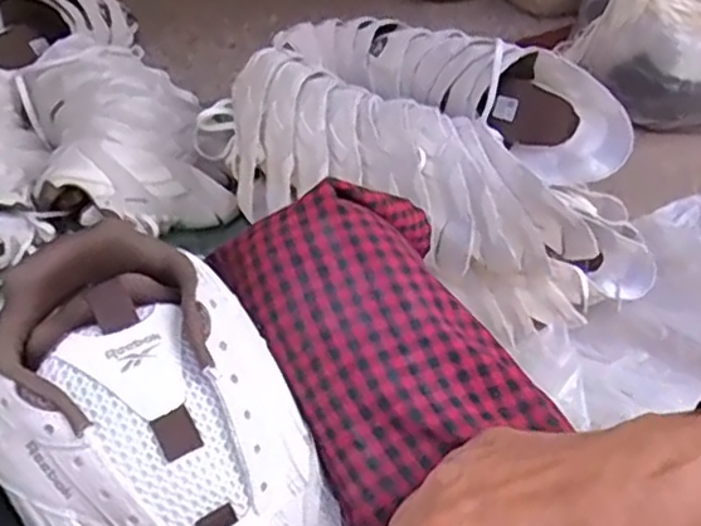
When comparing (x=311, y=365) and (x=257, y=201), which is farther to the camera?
(x=257, y=201)

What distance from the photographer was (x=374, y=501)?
34.9 cm

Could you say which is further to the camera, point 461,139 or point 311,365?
point 461,139

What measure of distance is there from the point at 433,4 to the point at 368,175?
2.905ft

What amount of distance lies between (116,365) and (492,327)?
596mm

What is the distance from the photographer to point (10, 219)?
2.960ft

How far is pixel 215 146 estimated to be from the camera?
3.367 feet

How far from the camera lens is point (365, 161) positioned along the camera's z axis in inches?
31.73

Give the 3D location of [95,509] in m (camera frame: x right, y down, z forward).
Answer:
(-0.097, 0.094, 0.310)

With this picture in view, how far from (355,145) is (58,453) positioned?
1.814 ft

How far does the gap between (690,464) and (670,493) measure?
0.043 feet

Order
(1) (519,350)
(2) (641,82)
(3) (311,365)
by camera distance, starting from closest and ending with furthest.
(3) (311,365) → (1) (519,350) → (2) (641,82)

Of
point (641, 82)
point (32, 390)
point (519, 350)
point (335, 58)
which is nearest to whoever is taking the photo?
point (32, 390)

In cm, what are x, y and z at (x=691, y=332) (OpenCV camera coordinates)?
(41.4, 8.5, 90.9)

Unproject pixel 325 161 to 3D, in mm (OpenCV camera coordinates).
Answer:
(-25, -105, 808)

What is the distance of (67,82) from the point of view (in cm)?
108.6

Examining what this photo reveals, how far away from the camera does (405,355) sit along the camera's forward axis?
360mm

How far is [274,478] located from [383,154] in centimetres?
51.1

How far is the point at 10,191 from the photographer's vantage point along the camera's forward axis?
0.909 m

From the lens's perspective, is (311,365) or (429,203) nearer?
(311,365)

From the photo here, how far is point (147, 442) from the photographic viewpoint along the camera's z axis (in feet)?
1.040

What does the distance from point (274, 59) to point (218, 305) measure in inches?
22.60

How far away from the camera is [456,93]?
2.914 feet
